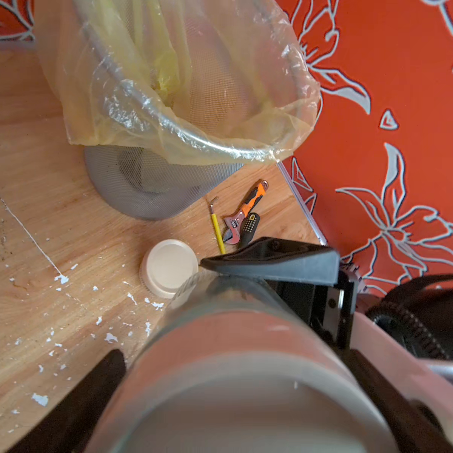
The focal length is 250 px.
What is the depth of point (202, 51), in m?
0.396
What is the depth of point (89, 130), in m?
0.227
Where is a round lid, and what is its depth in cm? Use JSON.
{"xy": [169, 265], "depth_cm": 38.0}
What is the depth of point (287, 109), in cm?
31.2
